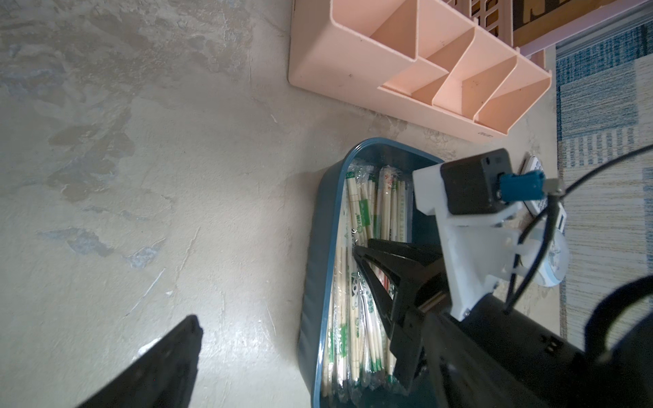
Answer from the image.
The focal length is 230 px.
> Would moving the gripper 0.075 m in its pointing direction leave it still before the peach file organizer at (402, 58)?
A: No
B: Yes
B
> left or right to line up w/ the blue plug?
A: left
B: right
B
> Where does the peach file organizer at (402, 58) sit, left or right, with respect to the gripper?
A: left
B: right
B
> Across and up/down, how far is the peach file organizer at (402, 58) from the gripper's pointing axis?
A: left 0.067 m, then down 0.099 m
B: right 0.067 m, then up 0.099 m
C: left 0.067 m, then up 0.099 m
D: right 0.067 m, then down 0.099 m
B
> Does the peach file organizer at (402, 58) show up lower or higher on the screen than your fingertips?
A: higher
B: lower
A
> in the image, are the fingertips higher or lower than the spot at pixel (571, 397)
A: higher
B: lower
A
